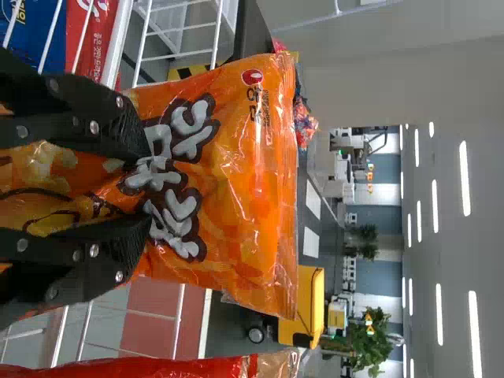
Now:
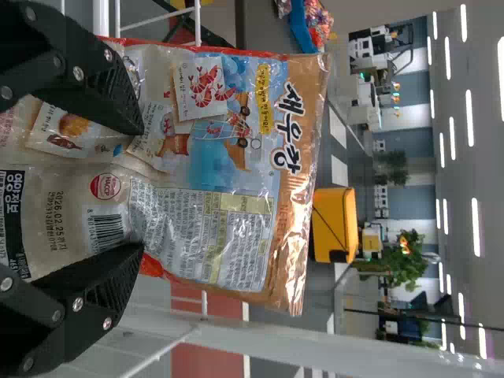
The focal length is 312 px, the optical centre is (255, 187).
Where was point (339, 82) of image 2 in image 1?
[318, 157]
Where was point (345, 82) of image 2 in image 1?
[323, 156]
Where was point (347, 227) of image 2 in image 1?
[314, 312]
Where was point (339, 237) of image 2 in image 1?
[305, 321]
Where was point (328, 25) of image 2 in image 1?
[313, 129]
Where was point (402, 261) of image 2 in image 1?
[367, 341]
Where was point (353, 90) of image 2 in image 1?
[330, 165]
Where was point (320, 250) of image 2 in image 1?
[284, 331]
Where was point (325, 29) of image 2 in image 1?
[309, 132]
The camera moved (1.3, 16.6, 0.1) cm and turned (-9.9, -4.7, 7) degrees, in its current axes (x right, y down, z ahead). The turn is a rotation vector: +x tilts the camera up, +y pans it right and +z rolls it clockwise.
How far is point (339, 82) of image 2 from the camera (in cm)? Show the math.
Match in image 1: (318, 157)
Lens distortion: small
With the camera's turn undone = (318, 157) rotated by (9.9, 4.7, -7) degrees = (340, 90)
Shift in y = 90 - 82 = 8 px, too small to triangulate
Depth ≈ 588.6 cm
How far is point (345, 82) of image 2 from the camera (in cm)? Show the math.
Match in image 1: (323, 156)
Lens distortion: small
With the camera's turn undone = (323, 156) rotated by (9.9, 4.7, -7) degrees = (345, 89)
Shift in y = 89 - 82 = 7 px, too small to triangulate
Depth ≈ 593.8 cm
